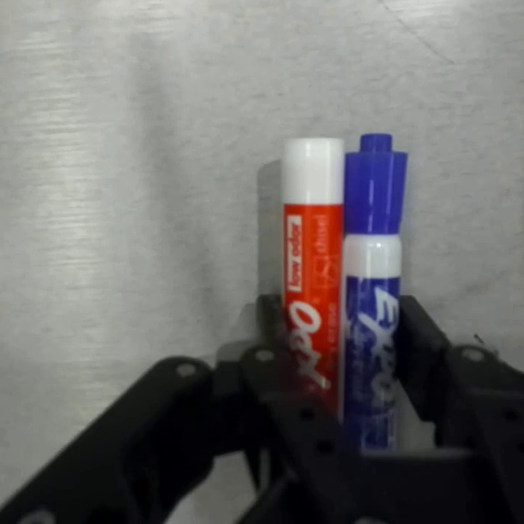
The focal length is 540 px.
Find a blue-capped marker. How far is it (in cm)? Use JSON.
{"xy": [376, 166], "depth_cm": 14.8}
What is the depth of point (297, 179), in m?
0.149
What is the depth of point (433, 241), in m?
0.174
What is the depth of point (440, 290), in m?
0.177
